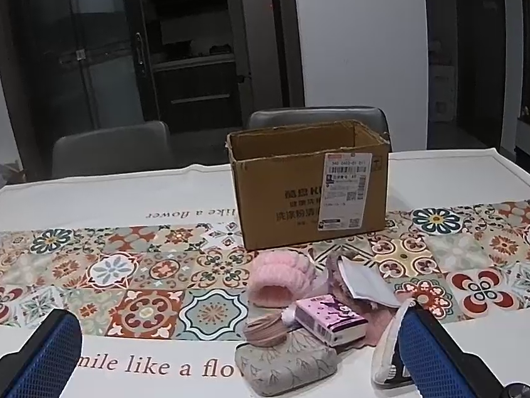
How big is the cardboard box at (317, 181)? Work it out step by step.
True span ≈ 23.0 cm
Edges: (235, 192), (387, 173)
Span in pixels = √((387 − 235)² + (192 − 173)²) = 153 px
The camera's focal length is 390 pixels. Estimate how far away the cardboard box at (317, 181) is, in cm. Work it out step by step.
Distance = focal length × true span ÷ span in pixels = 390 × 23.0 ÷ 153 = 58.6 cm
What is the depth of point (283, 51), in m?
1.606
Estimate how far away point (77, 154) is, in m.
1.025
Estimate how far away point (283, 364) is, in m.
0.357
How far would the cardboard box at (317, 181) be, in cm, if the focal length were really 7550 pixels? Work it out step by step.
Distance = focal length × true span ÷ span in pixels = 7550 × 23.0 ÷ 153 = 1135.0 cm
